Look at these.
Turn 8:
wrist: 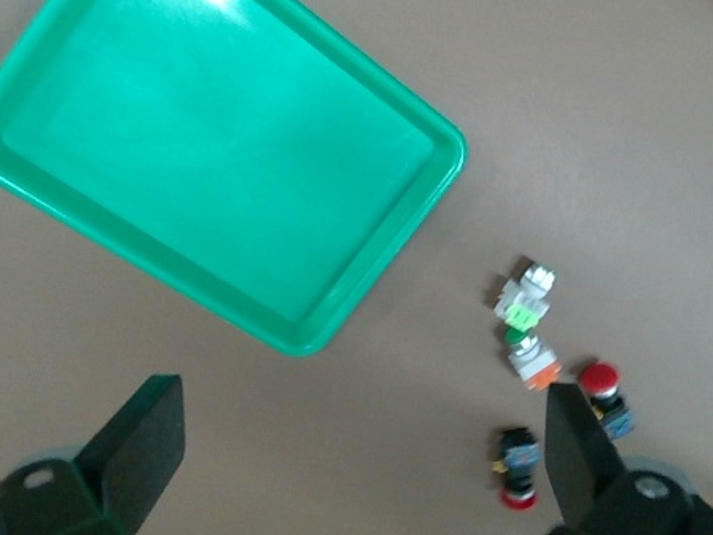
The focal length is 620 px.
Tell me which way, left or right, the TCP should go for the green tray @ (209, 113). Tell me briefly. Looks like left.
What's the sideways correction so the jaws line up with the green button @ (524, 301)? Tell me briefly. 125 mm right, approximately.
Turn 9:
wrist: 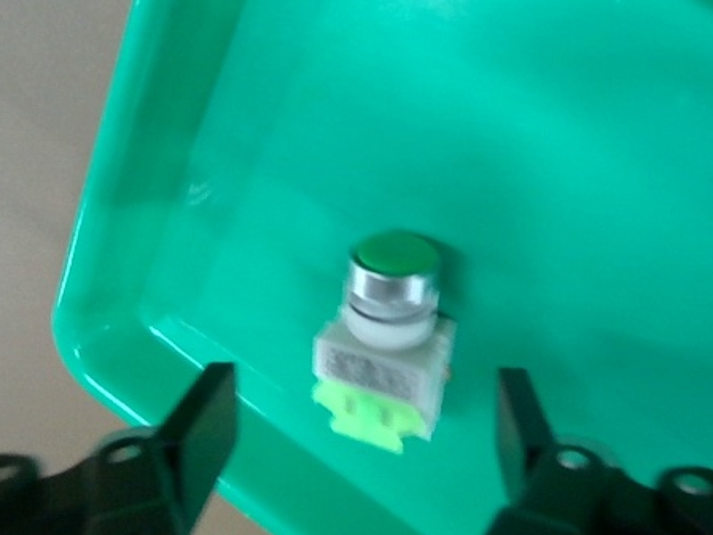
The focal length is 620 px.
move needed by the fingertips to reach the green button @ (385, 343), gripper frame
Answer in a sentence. I'd say 5 mm right, 13 mm up and 21 mm forward.
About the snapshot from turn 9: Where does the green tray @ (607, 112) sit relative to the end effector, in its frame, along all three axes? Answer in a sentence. 64 mm right, 81 mm up and 7 mm forward to get there.
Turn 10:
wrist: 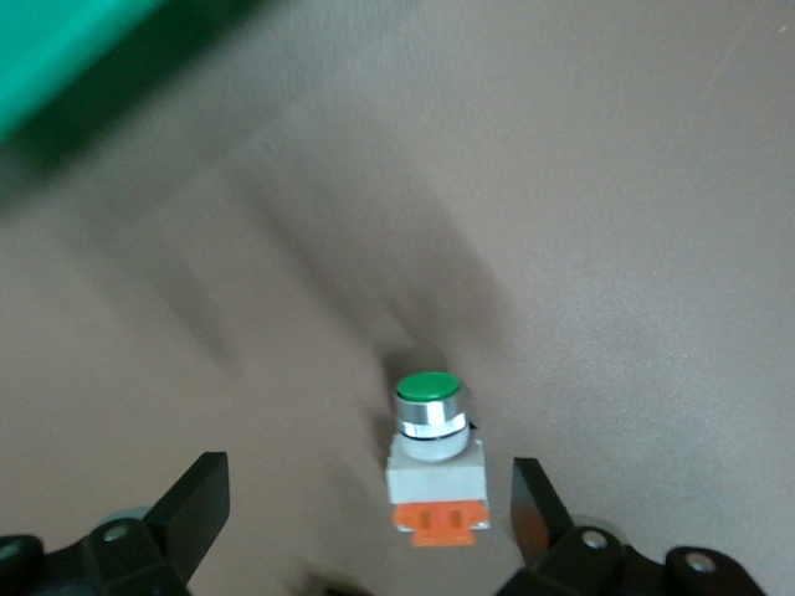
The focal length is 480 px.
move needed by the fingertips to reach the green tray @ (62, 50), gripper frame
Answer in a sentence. Head 101 mm left, 146 mm up and 6 mm forward.
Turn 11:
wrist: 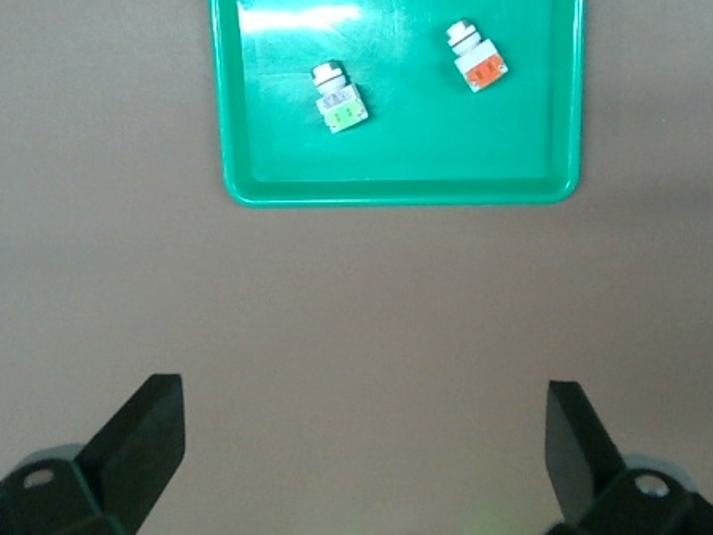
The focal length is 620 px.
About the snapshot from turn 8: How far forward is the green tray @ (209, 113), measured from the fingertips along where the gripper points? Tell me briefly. 354 mm forward.
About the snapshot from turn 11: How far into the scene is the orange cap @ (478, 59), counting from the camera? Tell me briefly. Approximately 552 mm.
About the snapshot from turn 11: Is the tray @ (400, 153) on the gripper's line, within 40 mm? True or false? False.
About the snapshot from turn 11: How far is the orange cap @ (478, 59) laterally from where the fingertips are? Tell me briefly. 76 mm right, more or less.
